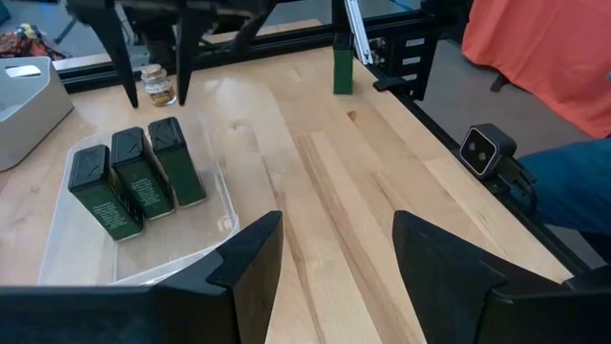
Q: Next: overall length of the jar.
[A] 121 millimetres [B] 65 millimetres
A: [B]
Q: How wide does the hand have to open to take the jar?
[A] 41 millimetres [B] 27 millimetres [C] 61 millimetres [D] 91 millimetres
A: [A]
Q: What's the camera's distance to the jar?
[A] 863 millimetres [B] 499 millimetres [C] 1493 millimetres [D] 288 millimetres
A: [B]
